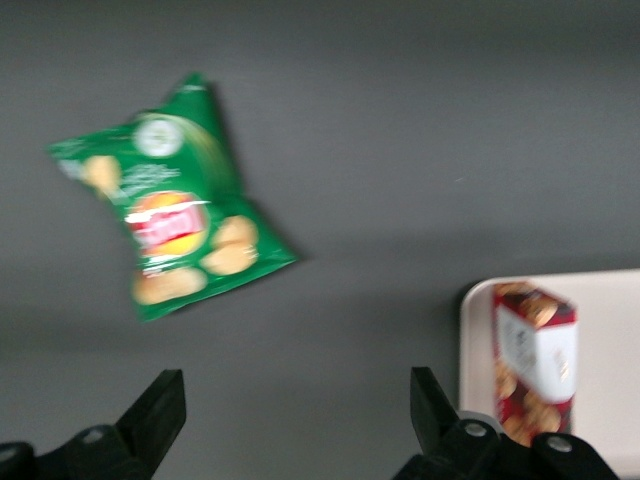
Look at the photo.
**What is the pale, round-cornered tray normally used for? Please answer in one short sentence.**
It is normally used for holding or carrying items.

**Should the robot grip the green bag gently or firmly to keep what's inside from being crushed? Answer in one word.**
Gently

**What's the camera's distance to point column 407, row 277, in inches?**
17 in

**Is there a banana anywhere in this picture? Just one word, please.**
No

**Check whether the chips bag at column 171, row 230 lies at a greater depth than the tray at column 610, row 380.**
No

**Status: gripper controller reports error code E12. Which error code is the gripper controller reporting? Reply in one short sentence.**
The gripper controller is reporting error code E12.

